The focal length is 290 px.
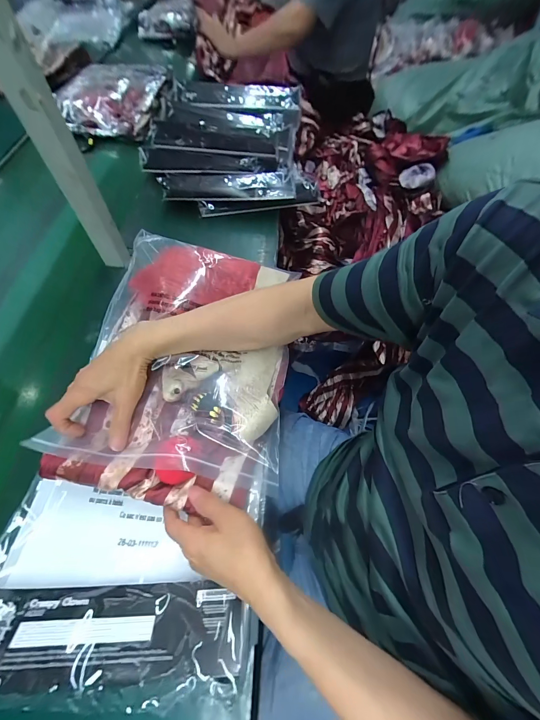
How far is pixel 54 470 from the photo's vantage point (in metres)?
0.337

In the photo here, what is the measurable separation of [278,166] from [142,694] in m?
0.873

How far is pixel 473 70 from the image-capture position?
1.146 m

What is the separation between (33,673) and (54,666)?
0.017 m

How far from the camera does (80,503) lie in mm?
376

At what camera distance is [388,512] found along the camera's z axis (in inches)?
12.34

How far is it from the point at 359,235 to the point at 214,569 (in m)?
0.867

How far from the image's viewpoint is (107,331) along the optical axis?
48.0cm

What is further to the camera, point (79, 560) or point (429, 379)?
point (79, 560)

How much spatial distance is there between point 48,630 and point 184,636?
0.140 m

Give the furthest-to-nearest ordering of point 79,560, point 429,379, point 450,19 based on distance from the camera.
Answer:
point 450,19, point 79,560, point 429,379

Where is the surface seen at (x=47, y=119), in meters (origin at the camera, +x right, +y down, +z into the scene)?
(-0.287, -0.310, 0.372)

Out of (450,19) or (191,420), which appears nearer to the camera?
(191,420)

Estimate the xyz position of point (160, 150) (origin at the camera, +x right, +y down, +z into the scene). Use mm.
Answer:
(-260, -501, 690)

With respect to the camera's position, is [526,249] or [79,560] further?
[79,560]

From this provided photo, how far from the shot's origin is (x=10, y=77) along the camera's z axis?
0.335 m

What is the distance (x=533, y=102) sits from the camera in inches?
42.50

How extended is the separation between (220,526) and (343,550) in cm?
18.7

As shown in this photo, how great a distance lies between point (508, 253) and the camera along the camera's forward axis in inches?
7.96

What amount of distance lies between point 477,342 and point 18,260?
2.257ft

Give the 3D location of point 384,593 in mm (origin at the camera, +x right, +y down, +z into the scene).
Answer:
(124, 252, 312)

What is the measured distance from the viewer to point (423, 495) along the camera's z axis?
0.250 m

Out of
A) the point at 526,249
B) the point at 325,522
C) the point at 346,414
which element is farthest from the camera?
the point at 346,414
